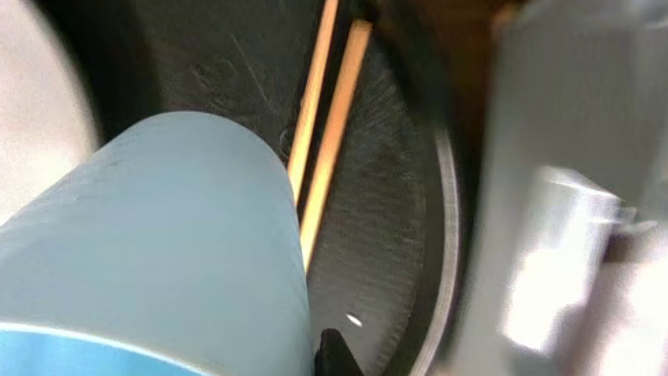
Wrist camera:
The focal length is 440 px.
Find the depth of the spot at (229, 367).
0.060m
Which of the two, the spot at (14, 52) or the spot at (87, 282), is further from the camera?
the spot at (14, 52)
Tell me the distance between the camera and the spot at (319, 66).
0.159m
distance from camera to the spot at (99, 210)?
0.072m
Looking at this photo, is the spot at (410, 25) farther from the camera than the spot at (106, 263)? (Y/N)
Y
